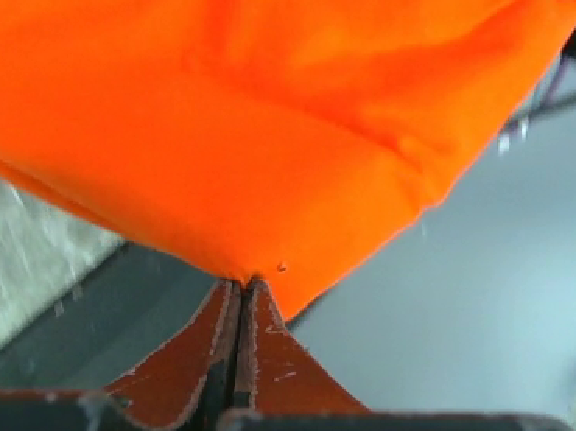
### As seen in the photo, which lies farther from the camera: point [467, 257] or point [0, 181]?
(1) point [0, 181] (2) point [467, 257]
(2)

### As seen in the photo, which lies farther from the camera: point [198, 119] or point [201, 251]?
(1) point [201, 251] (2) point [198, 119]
(2)

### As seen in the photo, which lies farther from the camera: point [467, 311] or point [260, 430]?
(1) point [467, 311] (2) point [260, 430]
(1)

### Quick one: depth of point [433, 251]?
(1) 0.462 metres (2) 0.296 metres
(1)

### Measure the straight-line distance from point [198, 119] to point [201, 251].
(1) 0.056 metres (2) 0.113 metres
(1)

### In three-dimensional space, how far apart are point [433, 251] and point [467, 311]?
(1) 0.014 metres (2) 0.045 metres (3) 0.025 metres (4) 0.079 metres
(4)

